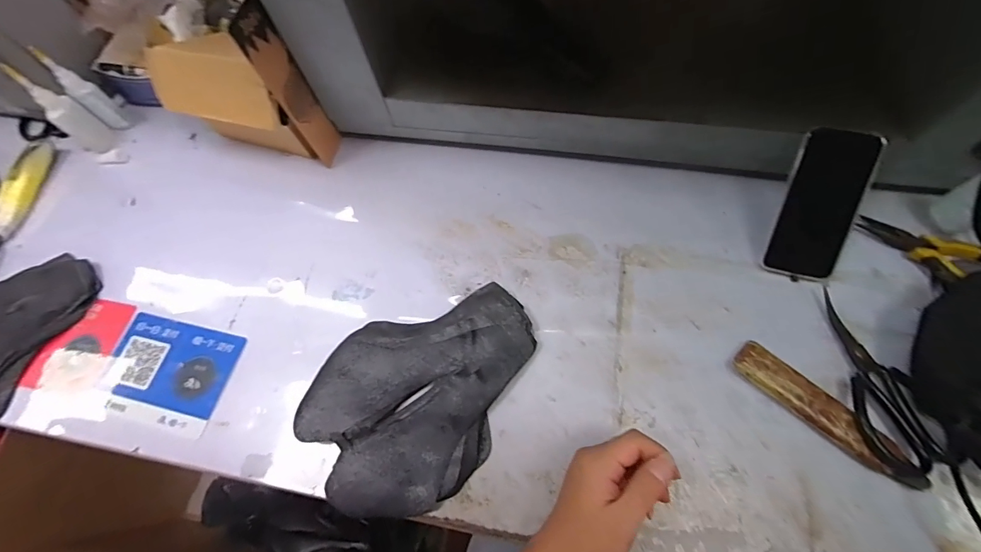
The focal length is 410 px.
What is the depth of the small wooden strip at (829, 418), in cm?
41.8
